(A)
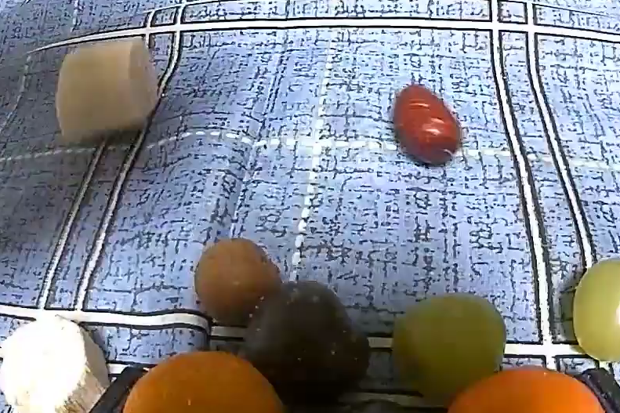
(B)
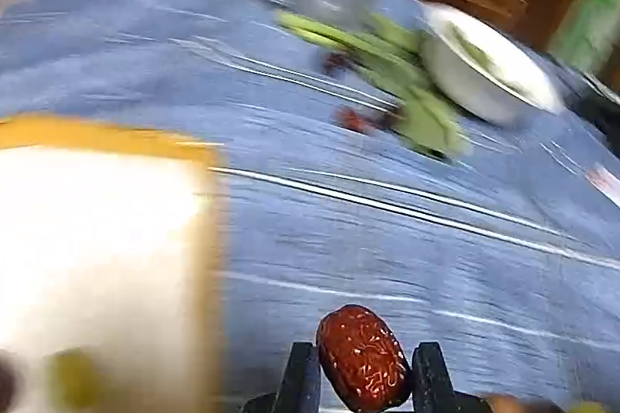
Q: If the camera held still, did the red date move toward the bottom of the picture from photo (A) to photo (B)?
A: yes
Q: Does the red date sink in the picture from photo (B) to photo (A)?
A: no
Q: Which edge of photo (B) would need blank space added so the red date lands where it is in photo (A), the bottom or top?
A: bottom
